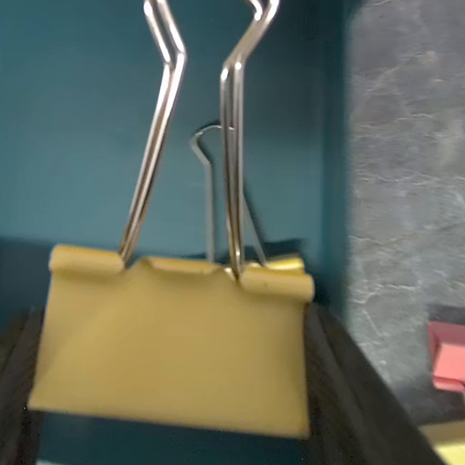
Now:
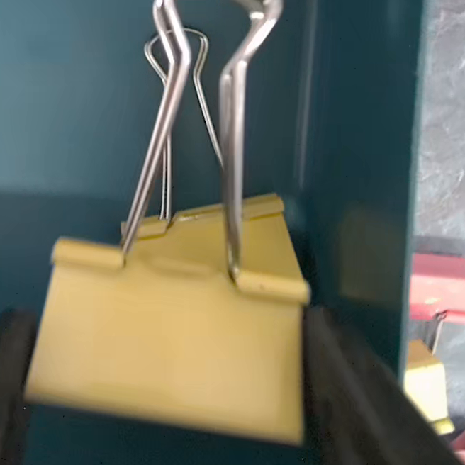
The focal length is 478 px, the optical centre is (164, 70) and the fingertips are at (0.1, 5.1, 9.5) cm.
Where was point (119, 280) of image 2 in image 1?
[119, 282]
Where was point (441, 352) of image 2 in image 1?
out of view
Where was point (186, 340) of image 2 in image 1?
[187, 333]
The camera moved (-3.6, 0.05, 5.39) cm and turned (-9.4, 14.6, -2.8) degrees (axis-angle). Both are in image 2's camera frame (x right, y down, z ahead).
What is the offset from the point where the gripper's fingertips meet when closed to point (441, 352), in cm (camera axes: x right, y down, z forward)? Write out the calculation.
Same point in image 1: out of view, so can't triangulate
Depth ~ 23.1 cm
Right of the camera ~ 13.4 cm
Down from the camera ~ 12.8 cm
From the fingertips = (right, down, depth) - fingertips = (13.4, 12.8, 23.1) - (0.1, 5.1, 9.5) = (13.3, 7.7, 13.6) cm
Between the fingers? no
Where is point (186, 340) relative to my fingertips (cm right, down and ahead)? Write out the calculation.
Same point in image 1: (187, 333)
Lens distortion: small
Without the rotation = (187, 333) rotated by (9.4, -14.6, 2.8) degrees = (56, 241)
Parallax in x = 56 - 186 = -130 px
Pixels from centre = 56 - 164 = -108 px
Depth = (focal length * move right - pixels from centre * move ahead) / parallax = (478 * (-3.6) - (-108) * 5.39) / (-130) = (-1720.8 - (-582.12)) / (-130) = -1138.68 / (-130) = 8.8 cm
Right of the camera ~ 0.4 cm
Down from the camera ~ 4.6 cm
From the fingertips = (right, down, depth) - fingertips = (0.4, 4.6, 8.8) - (0.1, 5.1, 9.5) = (0.3, -0.5, -0.7) cm
Between the fingers? yes
